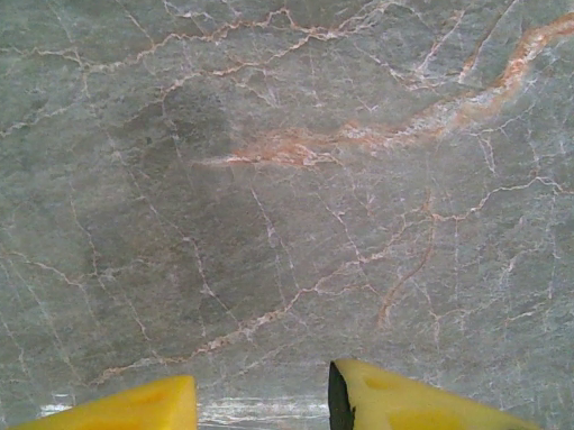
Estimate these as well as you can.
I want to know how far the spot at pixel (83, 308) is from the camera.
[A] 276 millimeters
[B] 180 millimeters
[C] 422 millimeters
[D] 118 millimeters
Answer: D
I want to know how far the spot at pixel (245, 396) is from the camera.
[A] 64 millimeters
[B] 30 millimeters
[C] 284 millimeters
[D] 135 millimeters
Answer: D
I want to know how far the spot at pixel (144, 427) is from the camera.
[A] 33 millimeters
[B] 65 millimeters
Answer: B
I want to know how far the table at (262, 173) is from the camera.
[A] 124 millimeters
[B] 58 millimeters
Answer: A
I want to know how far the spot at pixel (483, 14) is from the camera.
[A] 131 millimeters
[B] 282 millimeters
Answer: A
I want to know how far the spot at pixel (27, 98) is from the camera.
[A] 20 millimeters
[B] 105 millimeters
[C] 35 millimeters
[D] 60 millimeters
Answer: B
